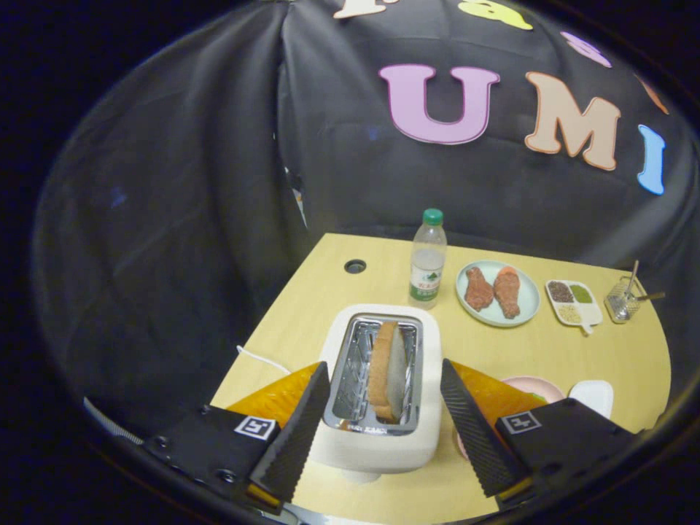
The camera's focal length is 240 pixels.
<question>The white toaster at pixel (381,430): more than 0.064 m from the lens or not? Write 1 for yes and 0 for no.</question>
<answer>1</answer>
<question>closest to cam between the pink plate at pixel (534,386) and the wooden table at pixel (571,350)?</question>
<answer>The nearer one is the pink plate.</answer>
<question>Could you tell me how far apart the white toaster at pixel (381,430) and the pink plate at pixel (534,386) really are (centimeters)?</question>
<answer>About 29.6 cm apart.</answer>
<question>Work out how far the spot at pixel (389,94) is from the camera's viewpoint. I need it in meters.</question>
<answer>About 0.522 m.</answer>
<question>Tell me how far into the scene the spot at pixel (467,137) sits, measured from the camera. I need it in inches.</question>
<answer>Roughly 20.9 in.</answer>
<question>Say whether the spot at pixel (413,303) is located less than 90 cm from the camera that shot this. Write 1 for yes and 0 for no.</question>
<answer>1</answer>
